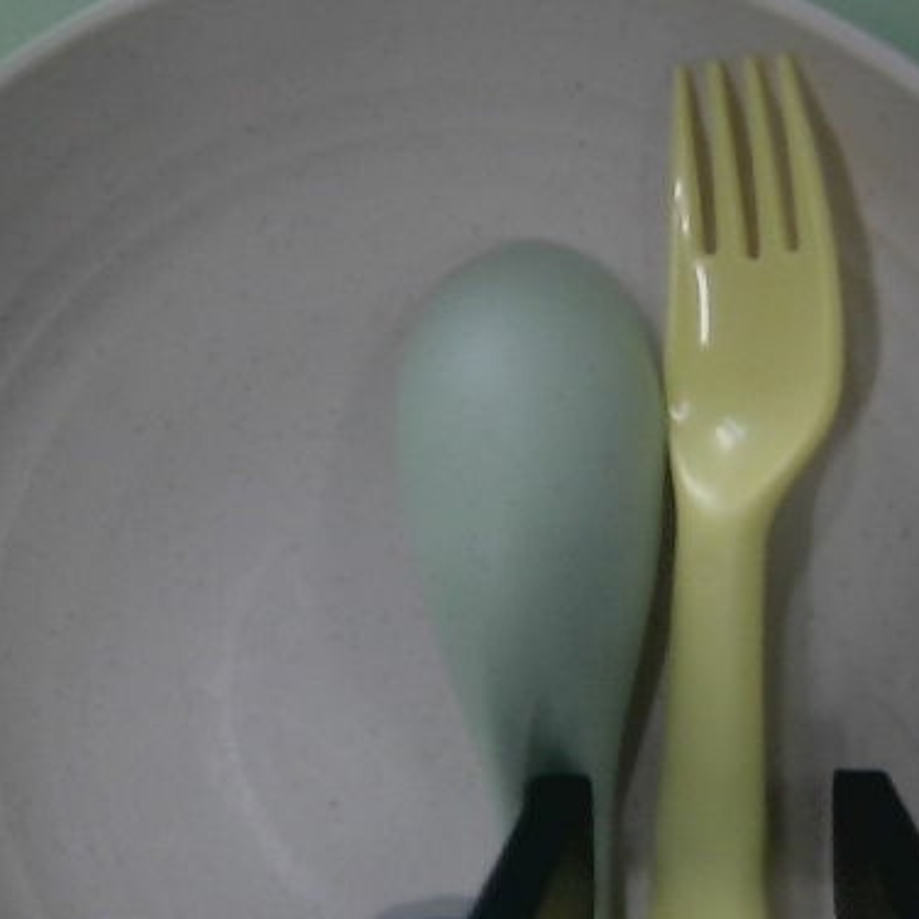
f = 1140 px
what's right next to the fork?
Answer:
a spoon is lying right next to the fork, on its left.
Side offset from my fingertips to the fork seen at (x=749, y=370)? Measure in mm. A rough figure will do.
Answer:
right 4 millimeters
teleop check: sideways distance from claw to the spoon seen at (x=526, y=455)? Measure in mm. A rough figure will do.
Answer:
left 24 millimeters
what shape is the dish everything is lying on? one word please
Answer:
round
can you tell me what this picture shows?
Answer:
a muted green spoon and a yellow fork lie side by side on a greyish dish, with dark gripper fingers at the bottom edge.
